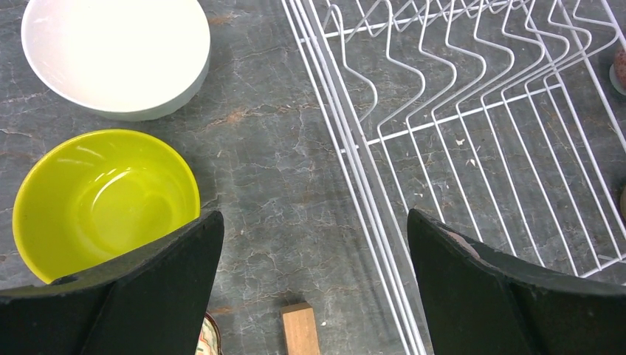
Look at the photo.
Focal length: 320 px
Q1. distance camera the lime green bowl at (x=107, y=195)
Give it in mm. No need to be exact.
A1. 250

Q2. Give the lateral move that would center the gripper on the white bowl at (x=116, y=52). Give it in mm. No need to be exact. Positive means right.
A2. -151

Q3. Is the dish rack at (x=472, y=123) at a distance of less than 100 mm from the tips of the gripper fingers?
A3. no

Q4. What's the remaining forward stroke to the white bowl at (x=116, y=52) in mm? No need to be exact.
A4. 148

Q5. Left or right: which way must the jaws travel to line up with the lime green bowl at (x=107, y=195)?
A5. left

